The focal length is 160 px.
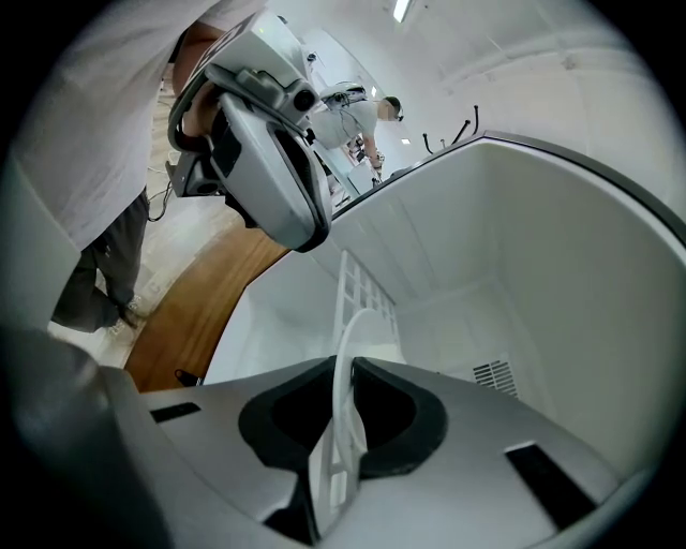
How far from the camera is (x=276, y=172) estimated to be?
0.214 feet

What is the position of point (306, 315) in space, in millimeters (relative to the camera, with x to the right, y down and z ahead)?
(-81, 85, 317)

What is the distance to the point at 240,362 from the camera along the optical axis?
8.89 inches

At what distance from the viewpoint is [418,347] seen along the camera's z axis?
0.239 meters

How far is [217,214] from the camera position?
1.251m

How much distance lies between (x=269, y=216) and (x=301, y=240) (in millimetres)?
20

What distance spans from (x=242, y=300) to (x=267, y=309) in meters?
0.052

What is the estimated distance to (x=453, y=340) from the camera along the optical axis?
0.212m

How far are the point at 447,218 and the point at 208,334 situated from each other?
431 mm

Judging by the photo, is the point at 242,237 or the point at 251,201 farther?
the point at 242,237

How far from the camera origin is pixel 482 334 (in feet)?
0.621

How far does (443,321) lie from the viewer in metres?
0.242

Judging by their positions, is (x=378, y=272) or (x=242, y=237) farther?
(x=242, y=237)

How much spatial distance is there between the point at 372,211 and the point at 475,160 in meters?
0.127

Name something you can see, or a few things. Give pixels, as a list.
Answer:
- wire shelf [356, 286]

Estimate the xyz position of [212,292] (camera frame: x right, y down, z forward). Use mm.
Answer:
(-282, 39, 286)

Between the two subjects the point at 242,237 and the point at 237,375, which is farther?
the point at 242,237

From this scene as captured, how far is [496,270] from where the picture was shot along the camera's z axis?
7.84 inches
